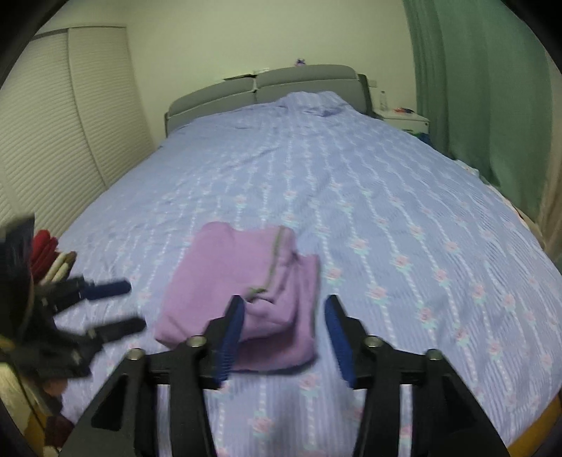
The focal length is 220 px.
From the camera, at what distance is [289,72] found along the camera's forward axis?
1.36 m

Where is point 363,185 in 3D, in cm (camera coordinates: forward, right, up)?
(40.5, 15.7, 11.2)

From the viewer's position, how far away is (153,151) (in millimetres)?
1940

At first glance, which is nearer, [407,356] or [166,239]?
[407,356]

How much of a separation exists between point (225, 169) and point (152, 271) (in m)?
0.37

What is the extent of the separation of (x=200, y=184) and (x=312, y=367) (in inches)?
20.23

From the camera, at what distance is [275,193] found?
436 mm

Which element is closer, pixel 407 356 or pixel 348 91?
pixel 407 356

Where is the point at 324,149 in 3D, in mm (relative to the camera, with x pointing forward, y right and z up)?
(582, 115, 267)

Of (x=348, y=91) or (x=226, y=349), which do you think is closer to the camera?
(x=226, y=349)

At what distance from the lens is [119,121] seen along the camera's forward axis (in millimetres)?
1355

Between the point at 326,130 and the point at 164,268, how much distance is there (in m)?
0.73

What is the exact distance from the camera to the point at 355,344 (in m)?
0.07

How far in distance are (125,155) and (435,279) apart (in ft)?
7.60

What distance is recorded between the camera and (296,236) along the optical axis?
13.07 inches

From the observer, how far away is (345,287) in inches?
9.87

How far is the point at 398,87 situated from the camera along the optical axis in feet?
4.59
